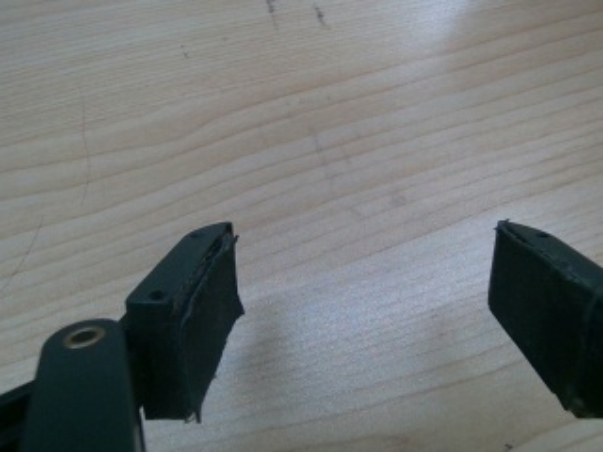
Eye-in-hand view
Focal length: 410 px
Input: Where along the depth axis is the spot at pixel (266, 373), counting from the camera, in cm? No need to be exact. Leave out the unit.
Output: 12
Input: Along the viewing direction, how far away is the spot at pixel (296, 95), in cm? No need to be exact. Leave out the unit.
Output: 17
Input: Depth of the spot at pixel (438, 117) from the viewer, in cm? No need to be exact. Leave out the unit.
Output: 16
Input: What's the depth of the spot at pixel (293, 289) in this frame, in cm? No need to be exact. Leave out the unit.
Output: 13
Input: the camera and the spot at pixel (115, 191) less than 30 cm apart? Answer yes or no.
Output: Yes.
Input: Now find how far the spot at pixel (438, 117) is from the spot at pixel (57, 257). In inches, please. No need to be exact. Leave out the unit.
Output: 6
